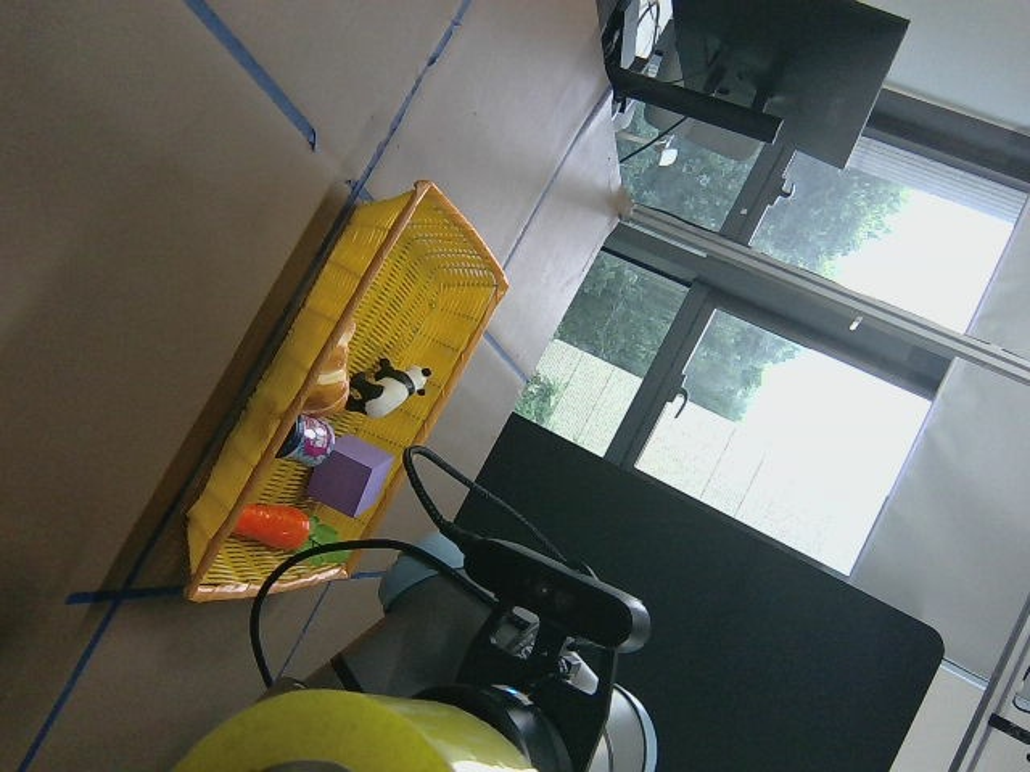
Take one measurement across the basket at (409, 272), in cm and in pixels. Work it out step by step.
Real span ≈ 40.5 cm
Edges: (237, 597), (455, 208)
Span in pixels = √((455 - 237)² + (597 - 208)²) = 446 px
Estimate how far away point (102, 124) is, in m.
0.41
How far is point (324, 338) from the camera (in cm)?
62.9
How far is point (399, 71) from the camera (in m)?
0.64
